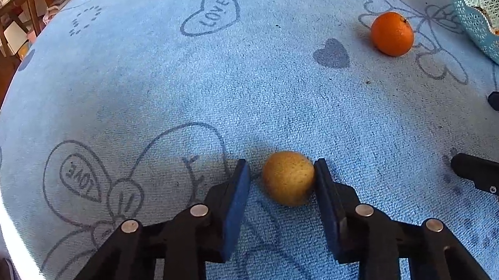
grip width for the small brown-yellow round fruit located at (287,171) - 2.5 cm
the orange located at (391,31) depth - 17.3 cm
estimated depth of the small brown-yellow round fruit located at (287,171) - 10.7 cm
